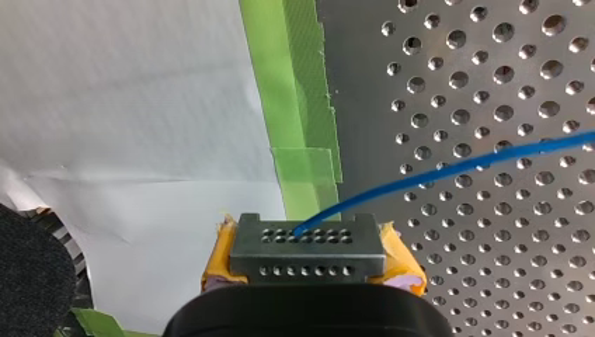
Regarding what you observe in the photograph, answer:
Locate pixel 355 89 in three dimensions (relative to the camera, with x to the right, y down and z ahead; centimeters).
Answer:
(3.1, -4.9, 22.9)

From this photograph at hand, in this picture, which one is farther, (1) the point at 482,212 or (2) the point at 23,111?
(2) the point at 23,111

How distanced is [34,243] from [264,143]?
305 mm

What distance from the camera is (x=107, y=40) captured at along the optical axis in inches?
10.68

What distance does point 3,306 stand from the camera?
385 millimetres

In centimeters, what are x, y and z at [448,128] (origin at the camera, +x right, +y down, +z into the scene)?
(8.0, -2.8, 22.6)

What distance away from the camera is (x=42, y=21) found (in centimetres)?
28.0

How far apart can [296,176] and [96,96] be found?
15.9 centimetres

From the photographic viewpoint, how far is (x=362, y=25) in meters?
0.209

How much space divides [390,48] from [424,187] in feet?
0.284

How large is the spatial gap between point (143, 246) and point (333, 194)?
20.9 cm

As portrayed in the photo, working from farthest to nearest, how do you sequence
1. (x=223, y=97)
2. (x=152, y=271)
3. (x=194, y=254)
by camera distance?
(x=152, y=271), (x=194, y=254), (x=223, y=97)

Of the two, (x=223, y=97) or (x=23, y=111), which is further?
(x=23, y=111)

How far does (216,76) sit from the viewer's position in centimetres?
25.3

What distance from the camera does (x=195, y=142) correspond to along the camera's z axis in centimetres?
29.1

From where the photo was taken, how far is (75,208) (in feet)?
1.324

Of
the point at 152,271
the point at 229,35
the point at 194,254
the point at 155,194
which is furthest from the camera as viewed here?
the point at 152,271

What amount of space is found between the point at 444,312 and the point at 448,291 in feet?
0.074

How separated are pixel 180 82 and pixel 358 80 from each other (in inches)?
4.52

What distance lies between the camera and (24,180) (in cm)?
40.4

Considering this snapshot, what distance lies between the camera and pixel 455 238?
0.874 feet

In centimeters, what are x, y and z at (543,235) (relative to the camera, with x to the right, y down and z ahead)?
(14.3, 3.2, 24.9)

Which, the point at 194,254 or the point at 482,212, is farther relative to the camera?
the point at 194,254
